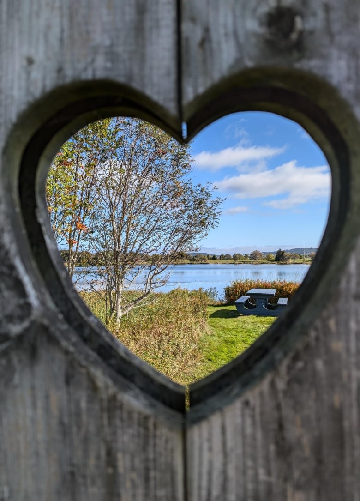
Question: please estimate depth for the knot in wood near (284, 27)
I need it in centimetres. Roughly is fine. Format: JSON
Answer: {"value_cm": 16}

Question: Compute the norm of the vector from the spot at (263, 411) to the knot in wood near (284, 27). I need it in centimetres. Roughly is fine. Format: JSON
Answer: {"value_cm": 18}

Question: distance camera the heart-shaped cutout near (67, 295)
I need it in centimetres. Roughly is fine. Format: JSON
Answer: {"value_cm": 17}

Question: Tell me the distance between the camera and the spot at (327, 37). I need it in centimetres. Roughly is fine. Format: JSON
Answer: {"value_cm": 16}

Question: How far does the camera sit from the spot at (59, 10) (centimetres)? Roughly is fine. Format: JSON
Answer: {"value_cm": 17}

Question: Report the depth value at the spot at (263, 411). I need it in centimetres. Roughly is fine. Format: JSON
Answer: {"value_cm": 16}

